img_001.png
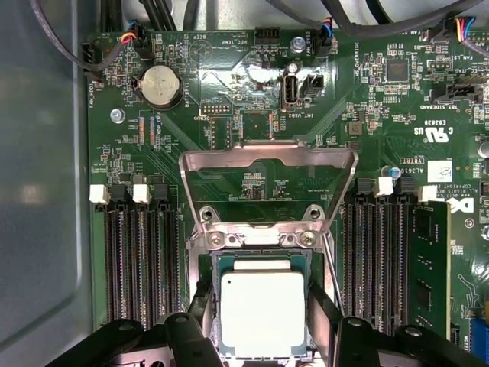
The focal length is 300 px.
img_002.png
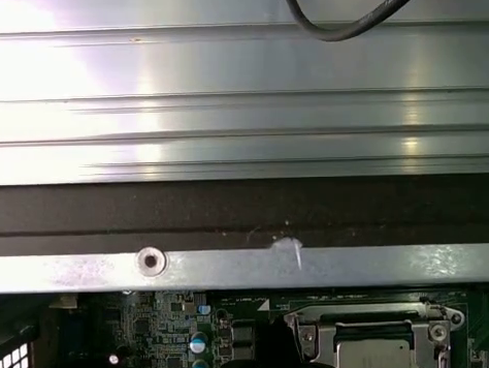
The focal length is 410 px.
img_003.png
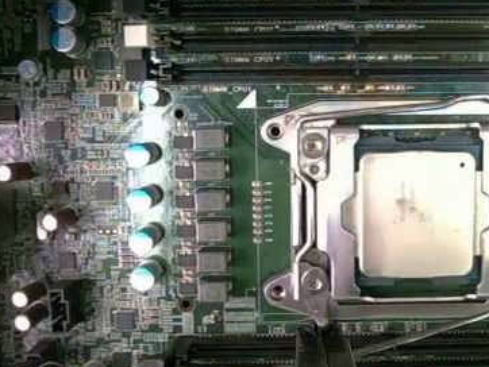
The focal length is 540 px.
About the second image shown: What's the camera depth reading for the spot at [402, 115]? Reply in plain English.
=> Its depth is about 24.7 cm.
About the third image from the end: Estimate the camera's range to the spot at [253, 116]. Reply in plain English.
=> Around 15.8 cm.
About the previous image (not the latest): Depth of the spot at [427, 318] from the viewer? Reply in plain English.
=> It's 21.2 cm away.
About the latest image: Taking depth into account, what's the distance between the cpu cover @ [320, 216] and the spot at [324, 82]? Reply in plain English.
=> 4.5 cm or so.
